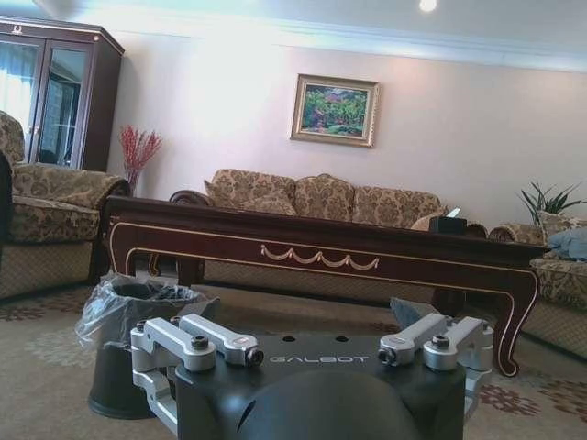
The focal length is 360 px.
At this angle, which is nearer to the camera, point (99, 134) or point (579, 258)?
point (579, 258)

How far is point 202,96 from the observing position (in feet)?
11.704

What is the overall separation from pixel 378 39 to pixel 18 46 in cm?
333.6

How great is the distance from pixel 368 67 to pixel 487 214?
1819mm

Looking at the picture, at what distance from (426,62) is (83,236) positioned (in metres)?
3.334

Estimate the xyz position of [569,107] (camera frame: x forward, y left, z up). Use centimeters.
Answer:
(341.0, -268.4, 109.7)

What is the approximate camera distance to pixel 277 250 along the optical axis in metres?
1.395

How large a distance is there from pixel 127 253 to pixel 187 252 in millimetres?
246

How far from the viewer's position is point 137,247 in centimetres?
141.8

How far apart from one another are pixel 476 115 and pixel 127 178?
338.5 cm

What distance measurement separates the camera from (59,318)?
1.415m

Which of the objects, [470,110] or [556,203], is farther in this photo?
[470,110]

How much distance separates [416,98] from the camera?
3.474 m

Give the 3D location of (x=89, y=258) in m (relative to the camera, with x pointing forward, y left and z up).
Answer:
(1.998, 1.113, -0.201)

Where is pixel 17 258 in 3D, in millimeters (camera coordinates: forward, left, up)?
(1486, 1129, -150)

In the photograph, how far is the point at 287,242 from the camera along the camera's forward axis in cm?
139.3

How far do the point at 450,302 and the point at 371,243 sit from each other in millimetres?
1323

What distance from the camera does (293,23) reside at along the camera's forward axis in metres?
3.530

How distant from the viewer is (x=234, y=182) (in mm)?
3205

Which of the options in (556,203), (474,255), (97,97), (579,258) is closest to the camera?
(474,255)

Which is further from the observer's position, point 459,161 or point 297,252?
point 459,161

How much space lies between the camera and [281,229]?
139.1 centimetres

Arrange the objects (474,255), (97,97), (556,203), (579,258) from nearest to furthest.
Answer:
(474,255) → (579,258) → (556,203) → (97,97)
